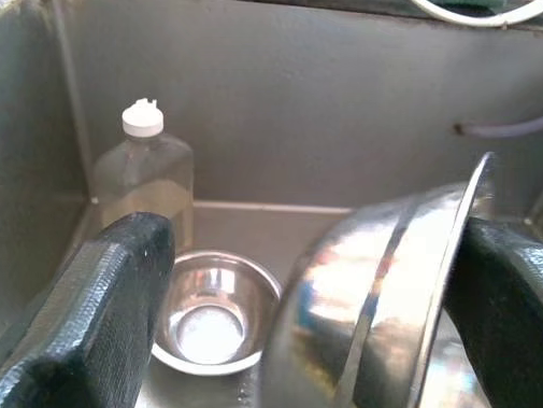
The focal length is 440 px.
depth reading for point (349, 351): 74mm
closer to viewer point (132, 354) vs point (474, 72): Point (132, 354)
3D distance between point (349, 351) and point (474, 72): 377mm
